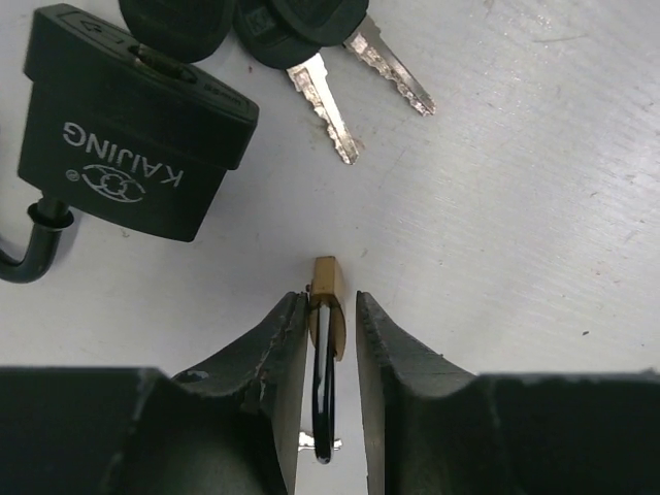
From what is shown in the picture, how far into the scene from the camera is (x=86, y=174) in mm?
112

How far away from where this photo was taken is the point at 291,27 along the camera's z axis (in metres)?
0.107

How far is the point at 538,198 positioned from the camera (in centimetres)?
14.3

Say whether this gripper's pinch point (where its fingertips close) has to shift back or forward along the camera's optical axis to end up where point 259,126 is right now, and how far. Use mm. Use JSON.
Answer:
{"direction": "back", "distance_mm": 18}

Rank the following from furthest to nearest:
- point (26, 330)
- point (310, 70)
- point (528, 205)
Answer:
1. point (26, 330)
2. point (528, 205)
3. point (310, 70)

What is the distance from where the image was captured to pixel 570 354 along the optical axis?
0.176 metres

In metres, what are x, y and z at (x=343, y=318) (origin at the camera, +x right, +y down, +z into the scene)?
(0.005, 0.023, 0.139)

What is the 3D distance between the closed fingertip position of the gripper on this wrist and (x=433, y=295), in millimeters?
43

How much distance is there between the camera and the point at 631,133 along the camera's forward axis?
0.132 m

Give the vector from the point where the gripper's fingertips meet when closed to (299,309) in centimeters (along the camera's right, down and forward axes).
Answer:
(-0.9, -0.1, -2.8)

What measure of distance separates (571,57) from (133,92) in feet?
0.413

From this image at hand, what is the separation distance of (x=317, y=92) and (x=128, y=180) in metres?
0.062

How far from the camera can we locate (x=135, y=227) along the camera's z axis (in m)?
0.123

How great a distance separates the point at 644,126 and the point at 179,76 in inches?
5.71

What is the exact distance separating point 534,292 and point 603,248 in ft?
0.097

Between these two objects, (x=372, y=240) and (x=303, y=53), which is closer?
(x=303, y=53)

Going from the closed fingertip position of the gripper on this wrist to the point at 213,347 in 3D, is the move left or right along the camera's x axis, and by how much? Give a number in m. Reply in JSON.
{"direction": "left", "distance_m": 0.051}

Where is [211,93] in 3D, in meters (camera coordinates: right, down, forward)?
(-0.033, -0.044, 0.112)

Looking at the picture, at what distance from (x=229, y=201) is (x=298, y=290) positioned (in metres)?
0.044

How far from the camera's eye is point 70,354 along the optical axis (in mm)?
178

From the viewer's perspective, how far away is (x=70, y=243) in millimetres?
152

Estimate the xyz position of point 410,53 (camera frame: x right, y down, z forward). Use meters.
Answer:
(0.024, -0.060, 0.121)

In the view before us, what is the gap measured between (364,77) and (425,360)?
87 mm

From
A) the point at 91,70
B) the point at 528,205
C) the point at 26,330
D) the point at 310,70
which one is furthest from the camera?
the point at 26,330

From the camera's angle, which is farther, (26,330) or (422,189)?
(26,330)

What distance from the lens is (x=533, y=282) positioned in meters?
0.159
